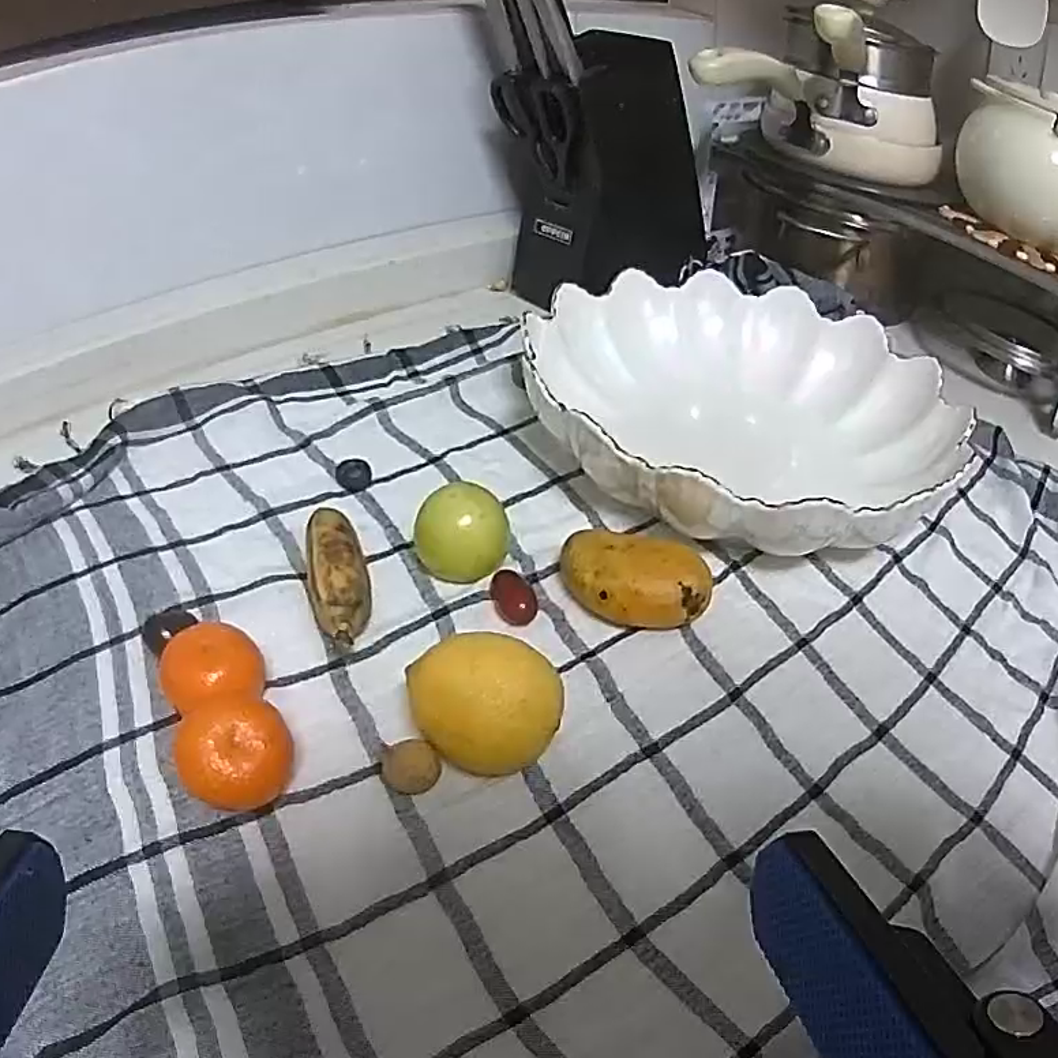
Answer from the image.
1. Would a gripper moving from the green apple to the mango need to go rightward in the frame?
yes
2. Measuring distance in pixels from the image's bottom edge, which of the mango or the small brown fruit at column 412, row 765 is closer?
the small brown fruit
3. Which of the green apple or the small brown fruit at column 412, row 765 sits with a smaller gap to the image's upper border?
the green apple
